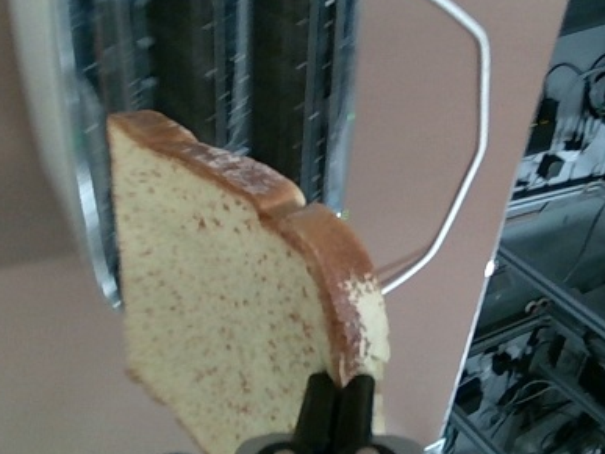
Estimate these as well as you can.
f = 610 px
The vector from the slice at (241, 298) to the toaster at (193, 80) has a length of 0.16 m.
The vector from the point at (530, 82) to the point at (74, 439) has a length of 0.62 m.
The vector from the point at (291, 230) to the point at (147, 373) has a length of 0.12 m.
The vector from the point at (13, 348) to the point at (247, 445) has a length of 0.47 m.
